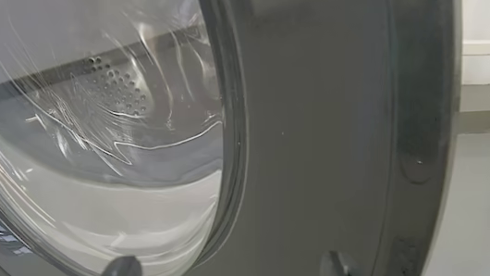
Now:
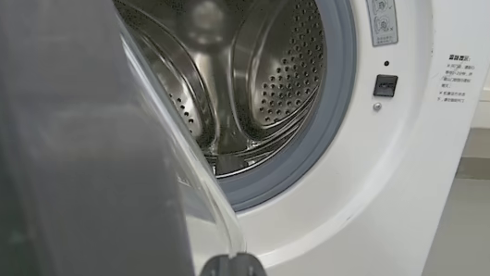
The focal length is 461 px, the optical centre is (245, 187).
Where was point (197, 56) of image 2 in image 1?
[140, 28]
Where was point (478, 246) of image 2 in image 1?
[450, 199]
